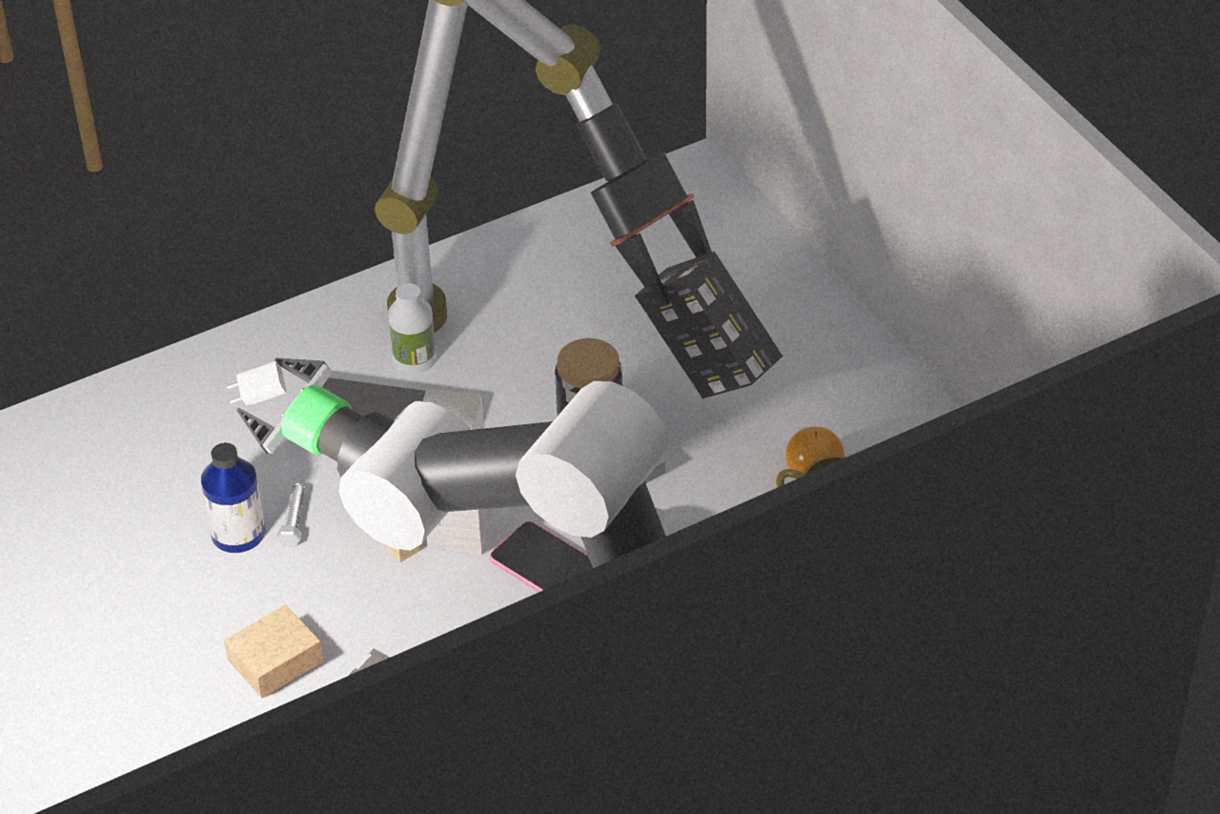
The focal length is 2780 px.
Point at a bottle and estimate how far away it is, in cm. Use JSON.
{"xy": [232, 500], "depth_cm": 319.2}
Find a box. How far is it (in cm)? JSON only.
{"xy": [274, 651], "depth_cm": 310.3}
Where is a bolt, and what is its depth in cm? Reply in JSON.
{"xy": [292, 519], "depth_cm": 326.5}
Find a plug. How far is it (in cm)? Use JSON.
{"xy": [259, 383], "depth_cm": 300.9}
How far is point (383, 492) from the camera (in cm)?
286.6
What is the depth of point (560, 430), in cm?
273.9
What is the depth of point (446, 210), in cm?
491.1
